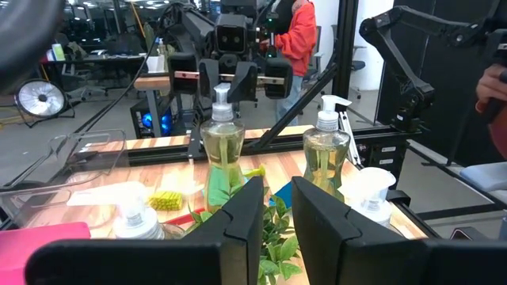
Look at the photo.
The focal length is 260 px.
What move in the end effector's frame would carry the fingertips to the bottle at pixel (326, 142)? 84mm right, 58mm down, 226mm forward
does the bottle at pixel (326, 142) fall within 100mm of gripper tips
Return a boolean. false
